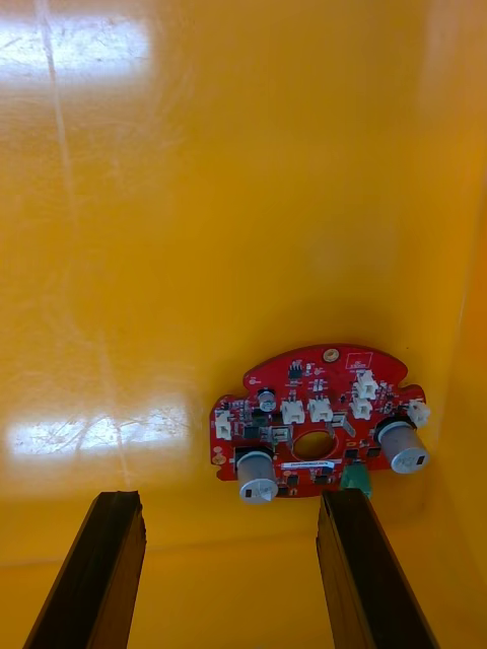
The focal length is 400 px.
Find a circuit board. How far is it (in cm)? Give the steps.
Location: (309, 416)
Edge pixels: (211, 460), (400, 385)
Size in pixels = sqrt((400 - 211)**2 + (460 - 385)**2) = 203 px
Actual size ~ 8.7 cm
Distance = focal length * actual size / size in pixels = 400 * 8.7 / 203 = 17.1 cm
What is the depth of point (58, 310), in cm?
15.0
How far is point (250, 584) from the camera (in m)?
0.189
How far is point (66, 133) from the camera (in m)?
0.128
